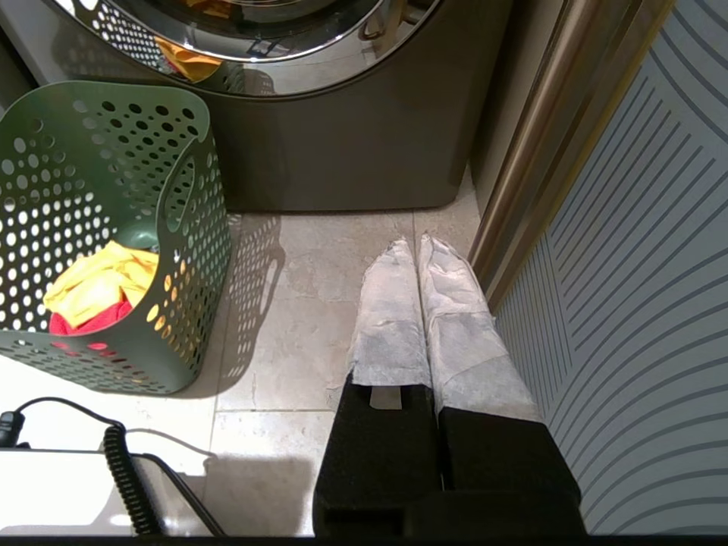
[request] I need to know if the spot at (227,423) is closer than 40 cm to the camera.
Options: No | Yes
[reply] No
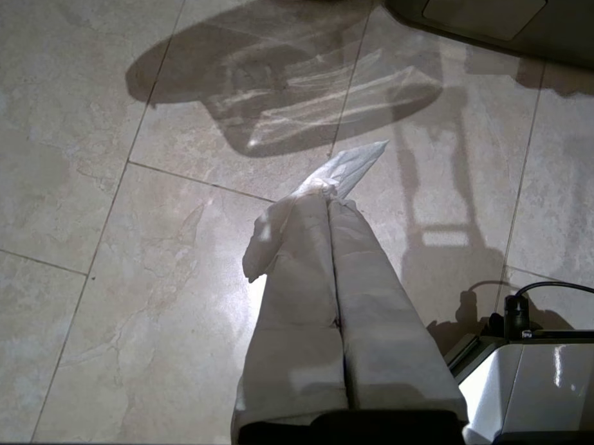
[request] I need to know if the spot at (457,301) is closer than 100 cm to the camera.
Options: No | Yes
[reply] Yes
